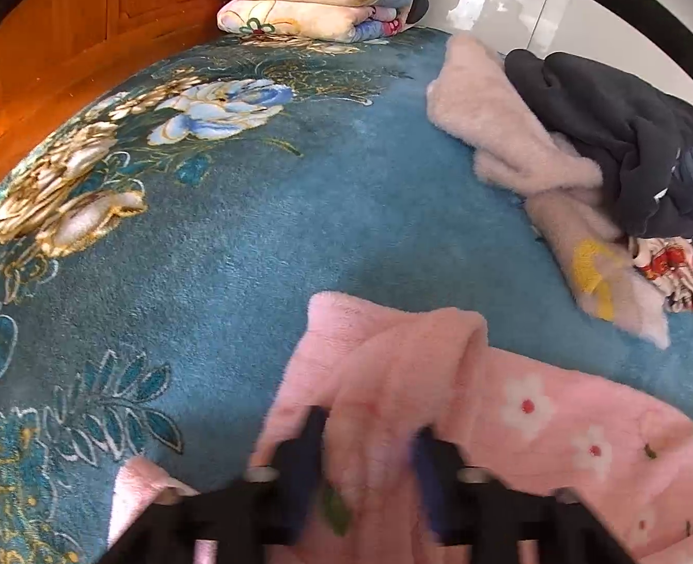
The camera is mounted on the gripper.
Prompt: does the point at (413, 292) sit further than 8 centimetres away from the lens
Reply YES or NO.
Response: YES

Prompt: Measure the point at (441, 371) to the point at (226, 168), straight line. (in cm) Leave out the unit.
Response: 23.0

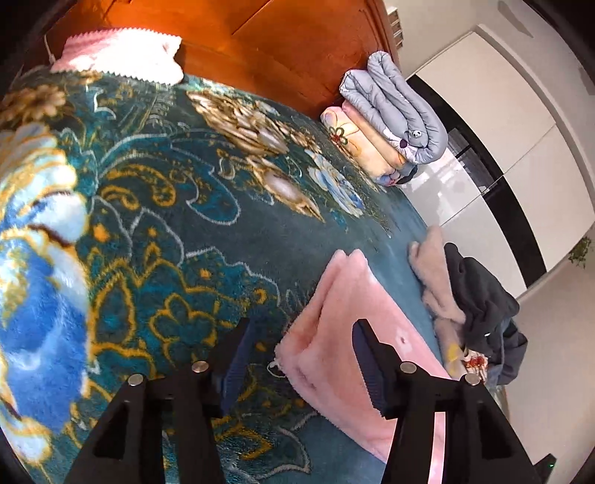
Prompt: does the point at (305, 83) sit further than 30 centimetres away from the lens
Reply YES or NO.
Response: YES

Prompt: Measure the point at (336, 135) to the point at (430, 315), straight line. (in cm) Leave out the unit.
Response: 75.0

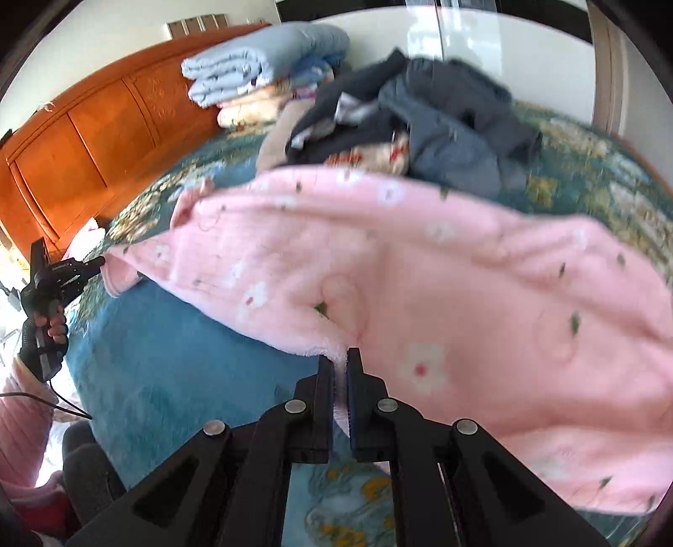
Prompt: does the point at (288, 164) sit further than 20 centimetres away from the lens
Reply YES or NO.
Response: YES

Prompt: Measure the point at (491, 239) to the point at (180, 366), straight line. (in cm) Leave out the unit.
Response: 33.1

